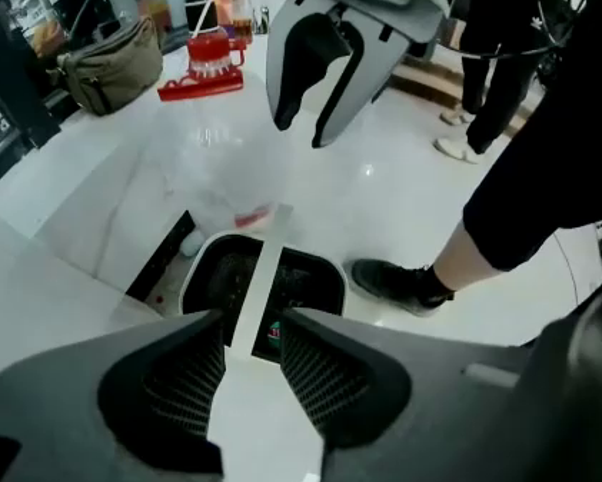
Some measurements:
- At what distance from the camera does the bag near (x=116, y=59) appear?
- 23.0 cm.
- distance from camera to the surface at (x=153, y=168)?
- 37.2 cm.
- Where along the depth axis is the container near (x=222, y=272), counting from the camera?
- 44.9 cm.
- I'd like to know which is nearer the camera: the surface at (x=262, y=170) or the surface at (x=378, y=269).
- The surface at (x=262, y=170).
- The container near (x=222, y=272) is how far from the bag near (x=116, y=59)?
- 51.3 cm.
